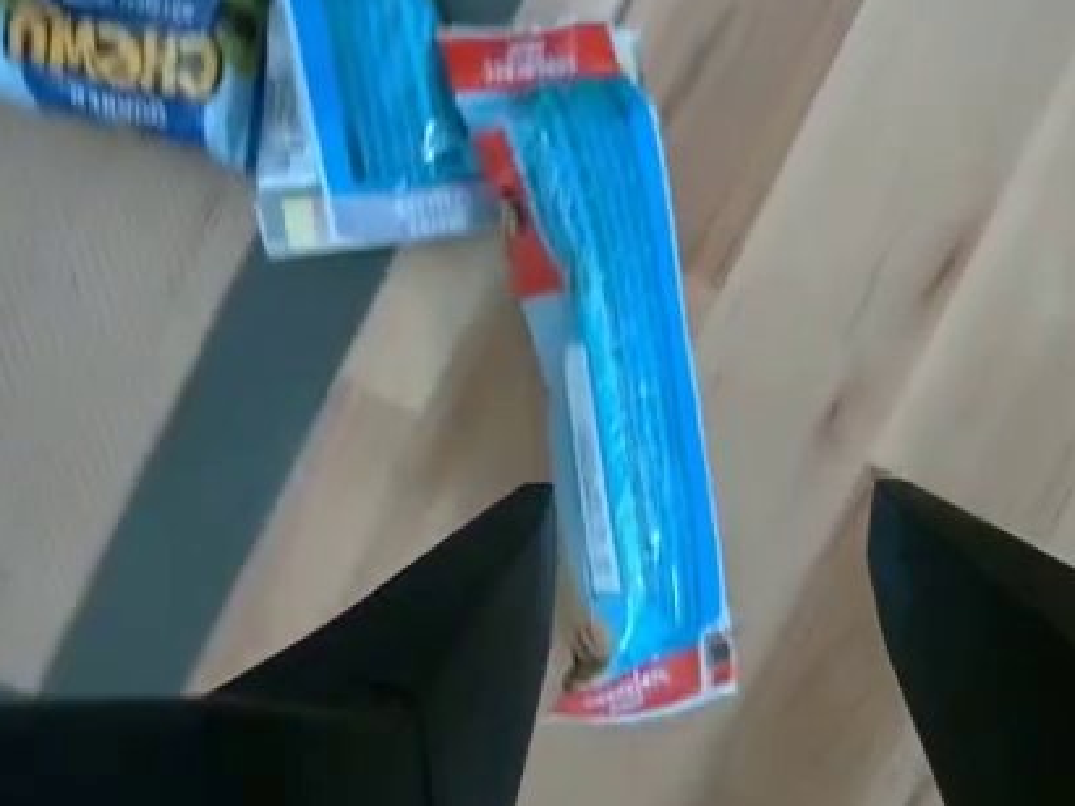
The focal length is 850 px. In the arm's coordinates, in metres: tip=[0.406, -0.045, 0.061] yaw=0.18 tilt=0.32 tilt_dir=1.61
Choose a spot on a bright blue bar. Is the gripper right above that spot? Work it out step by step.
Bright blue bar: at (618, 461)
Spot straight below the gripper: (677, 458)
Offset right in the image ≈ -0.011 m
Offset up in the image ≈ 0.001 m
Image right, in the arm's axes = (cos(yaw), sin(yaw)) = (cos(0.18), sin(0.18)) = (0.984, 0.179)
Image up, in the arm's axes = (-sin(yaw), cos(yaw)) = (-0.179, 0.984)
Move = offset right × image right + offset up × image up = -0.011 × (0.984, 0.179) + 0.001 × (-0.179, 0.984) = (-0.011, -0.001) m
Target = tip + move = (0.406, -0.045) + (-0.011, -0.001) = (0.395, -0.046) m
Length of the move = √((-0.011)² + (-0.001)²) = 0.011 m
Lined up (within 0.02 m)? 0.011 < 0.02, so yes
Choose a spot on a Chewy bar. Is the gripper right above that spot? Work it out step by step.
Chewy bar: at (32, 40)
Spot straight below the gripper: (677, 458)
Offset right in the image ≈ -0.114 m
Offset up in the image ≈ 0.074 m
Image right, in the arm's axes = (cos(yaw), sin(yaw)) = (cos(0.18), sin(0.18)) = (0.984, 0.179)
Image up, in the arm's axes = (-sin(yaw), cos(yaw)) = (-0.179, 0.984)
Move = offset right × image right + offset up × image up = -0.114 × (0.984, 0.179) + 0.074 × (-0.179, 0.984) = (-0.125, 0.052) m
Target = tip + move = (0.406, -0.045) + (-0.125, 0.052) = (0.281, 0.007) m
Length of the move = √((-0.125)² + 0.052²) = 0.135 m
Lined up (within 0.02 m)? 0.135 ≥ 0.02, so no
